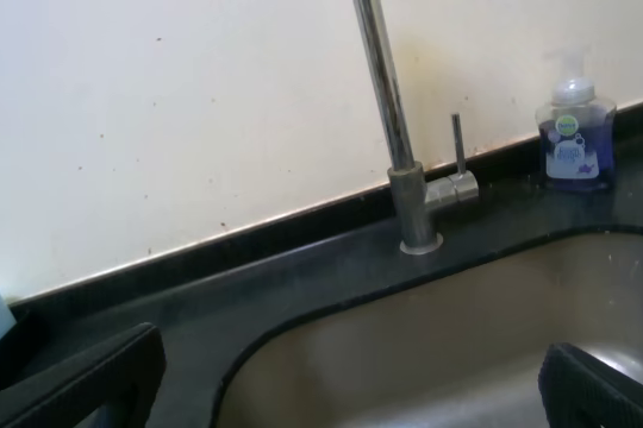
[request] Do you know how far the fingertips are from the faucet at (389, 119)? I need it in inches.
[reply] 11.8 inches
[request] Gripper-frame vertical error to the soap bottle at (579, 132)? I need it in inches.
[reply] down: 1.5 inches
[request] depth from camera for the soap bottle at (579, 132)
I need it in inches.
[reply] 16.1 inches
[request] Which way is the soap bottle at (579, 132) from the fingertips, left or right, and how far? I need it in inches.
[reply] right: 9.2 inches
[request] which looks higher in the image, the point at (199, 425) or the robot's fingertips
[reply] the robot's fingertips
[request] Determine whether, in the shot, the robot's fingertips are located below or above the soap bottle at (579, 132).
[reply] below
